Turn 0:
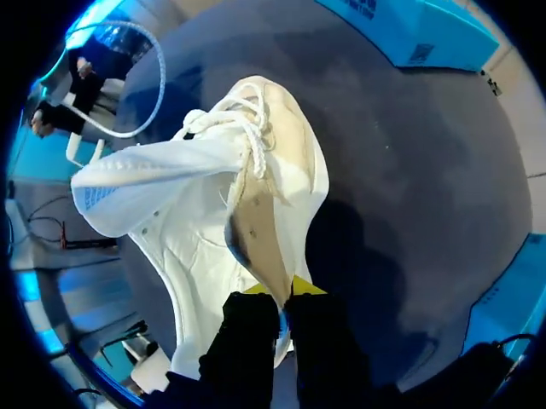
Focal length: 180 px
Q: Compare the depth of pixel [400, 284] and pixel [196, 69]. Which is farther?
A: Pixel [196, 69] is more distant.
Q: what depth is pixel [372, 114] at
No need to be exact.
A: Somewhere near 18 centimetres.
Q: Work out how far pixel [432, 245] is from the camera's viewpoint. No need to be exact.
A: Looks like 16 centimetres.
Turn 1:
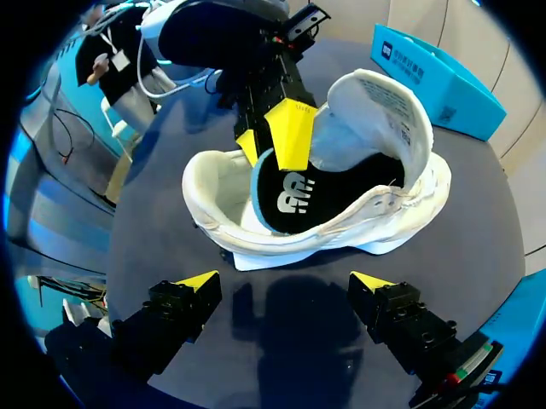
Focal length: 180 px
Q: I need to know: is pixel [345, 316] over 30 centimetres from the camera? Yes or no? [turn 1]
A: no
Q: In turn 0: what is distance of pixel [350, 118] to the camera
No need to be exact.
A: It's about 19 centimetres away.
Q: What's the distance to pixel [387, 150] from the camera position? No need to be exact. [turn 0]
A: It's 18 centimetres away.
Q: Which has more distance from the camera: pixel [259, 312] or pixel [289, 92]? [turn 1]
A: It would be pixel [259, 312].
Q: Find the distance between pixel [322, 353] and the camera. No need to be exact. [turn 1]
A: Estimated at 14 centimetres.
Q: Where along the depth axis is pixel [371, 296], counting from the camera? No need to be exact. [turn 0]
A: About 18 centimetres from the camera.
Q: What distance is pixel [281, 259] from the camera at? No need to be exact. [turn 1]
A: Close to 17 centimetres.
